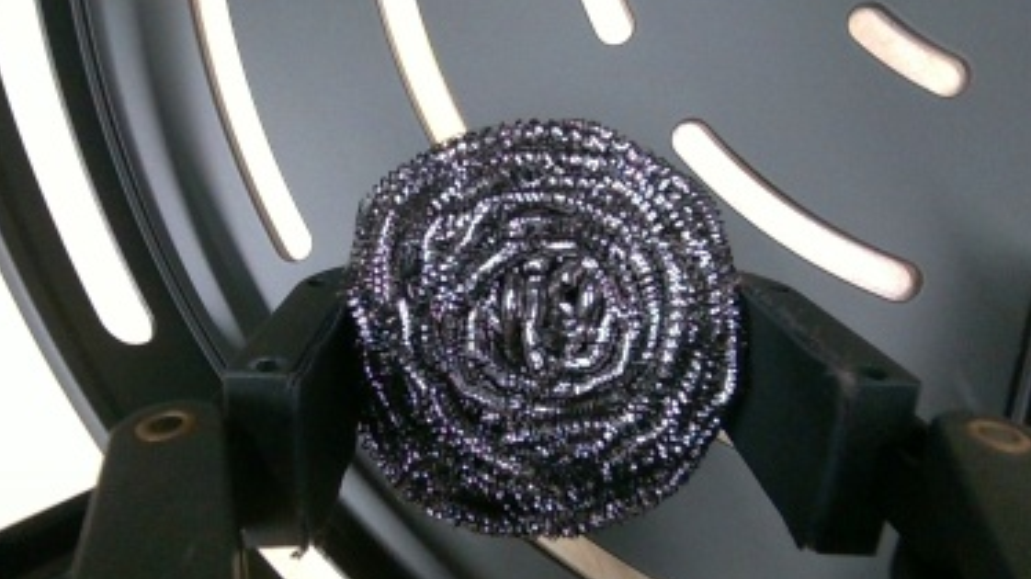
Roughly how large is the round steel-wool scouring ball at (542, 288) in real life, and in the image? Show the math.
Actual span ≈ 5.6 cm
Opposite edges: (522, 122), (572, 532)
Apparent span = √((572 - 522)² + (532 - 122)²) = 413 px
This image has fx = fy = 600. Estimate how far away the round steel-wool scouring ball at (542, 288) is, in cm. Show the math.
Depth = focal length × actual span / apparent span = 600 × 5.6 / 413 = 8.1 cm
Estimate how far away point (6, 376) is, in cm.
14.2
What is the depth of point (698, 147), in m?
0.125
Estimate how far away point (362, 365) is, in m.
0.083
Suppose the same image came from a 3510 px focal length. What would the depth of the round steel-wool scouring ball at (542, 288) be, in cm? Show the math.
Depth = focal length × actual span / apparent span = 3510 × 5.6 / 413 = 47.6 cm
